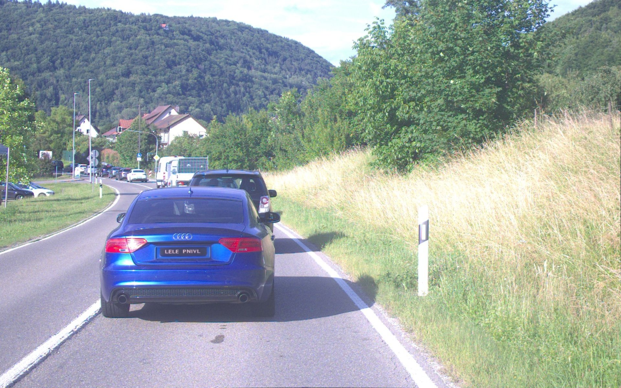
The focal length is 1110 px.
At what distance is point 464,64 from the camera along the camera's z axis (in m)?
33.8

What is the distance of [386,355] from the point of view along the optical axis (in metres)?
9.47

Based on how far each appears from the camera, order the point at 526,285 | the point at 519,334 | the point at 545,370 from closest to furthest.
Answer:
the point at 545,370 < the point at 519,334 < the point at 526,285

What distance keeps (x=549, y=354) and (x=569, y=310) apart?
5.95 feet

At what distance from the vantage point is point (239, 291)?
35.1ft

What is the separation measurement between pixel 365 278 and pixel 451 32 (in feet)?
62.4

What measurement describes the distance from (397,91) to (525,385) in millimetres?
34276

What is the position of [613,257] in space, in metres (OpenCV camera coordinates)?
(3.50, 0.77, 12.72)

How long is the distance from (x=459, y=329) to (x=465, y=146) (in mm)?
25124

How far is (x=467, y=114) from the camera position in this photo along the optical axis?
34.7m

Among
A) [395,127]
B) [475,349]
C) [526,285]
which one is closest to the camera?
[475,349]

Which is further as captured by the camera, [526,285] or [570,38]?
[570,38]

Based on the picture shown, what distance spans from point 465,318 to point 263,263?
2.09 metres

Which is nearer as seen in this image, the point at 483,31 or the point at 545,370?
the point at 545,370

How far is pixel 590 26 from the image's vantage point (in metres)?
34.7

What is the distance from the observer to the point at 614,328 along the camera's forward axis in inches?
366

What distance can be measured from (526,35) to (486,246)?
1980 centimetres

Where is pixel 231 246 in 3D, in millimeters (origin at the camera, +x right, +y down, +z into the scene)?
(-749, 542, 10767)

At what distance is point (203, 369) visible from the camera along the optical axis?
28.9 ft

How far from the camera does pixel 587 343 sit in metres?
8.42

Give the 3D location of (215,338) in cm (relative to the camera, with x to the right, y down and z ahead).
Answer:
(-88, 139, 1045)

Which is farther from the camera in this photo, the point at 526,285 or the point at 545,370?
the point at 526,285

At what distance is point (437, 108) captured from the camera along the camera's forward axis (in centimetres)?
4041
